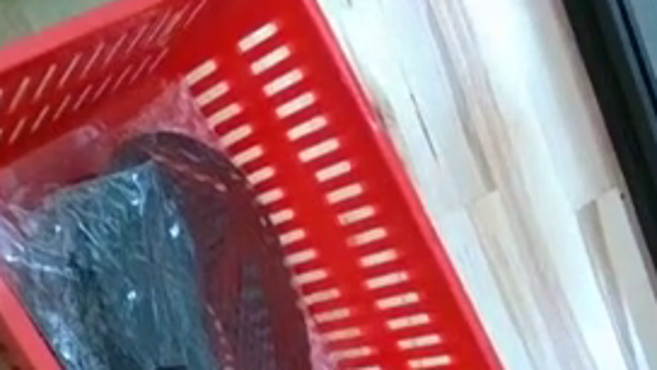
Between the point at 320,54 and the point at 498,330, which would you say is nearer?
the point at 320,54

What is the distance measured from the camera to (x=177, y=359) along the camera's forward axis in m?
0.177

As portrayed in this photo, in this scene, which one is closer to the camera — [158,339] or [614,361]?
[158,339]

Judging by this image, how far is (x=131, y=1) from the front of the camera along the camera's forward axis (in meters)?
0.171

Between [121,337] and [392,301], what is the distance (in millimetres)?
88

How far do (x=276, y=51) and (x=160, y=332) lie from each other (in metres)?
0.084

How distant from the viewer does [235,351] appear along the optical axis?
194mm

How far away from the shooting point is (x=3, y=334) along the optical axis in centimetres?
14.4

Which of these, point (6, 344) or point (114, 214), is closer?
point (6, 344)

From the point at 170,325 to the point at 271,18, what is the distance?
0.285 feet

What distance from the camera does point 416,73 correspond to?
1.055ft

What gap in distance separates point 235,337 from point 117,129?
0.069 meters

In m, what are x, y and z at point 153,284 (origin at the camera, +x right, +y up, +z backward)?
(-0.041, -0.023, -0.177)

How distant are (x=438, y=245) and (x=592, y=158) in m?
0.198

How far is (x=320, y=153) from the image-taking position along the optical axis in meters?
0.220

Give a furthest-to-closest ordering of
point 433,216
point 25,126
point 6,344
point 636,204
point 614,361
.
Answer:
point 636,204
point 614,361
point 433,216
point 25,126
point 6,344

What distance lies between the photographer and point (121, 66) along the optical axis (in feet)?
0.659

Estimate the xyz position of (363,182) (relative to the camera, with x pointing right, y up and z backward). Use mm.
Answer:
(8, 0, -218)

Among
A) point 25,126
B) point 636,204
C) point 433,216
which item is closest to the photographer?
point 25,126

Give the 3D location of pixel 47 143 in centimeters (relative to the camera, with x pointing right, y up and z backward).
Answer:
(-7.7, 1.2, -20.7)

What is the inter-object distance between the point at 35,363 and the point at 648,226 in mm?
338

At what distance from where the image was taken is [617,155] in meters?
0.405

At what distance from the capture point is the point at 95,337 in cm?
16.4
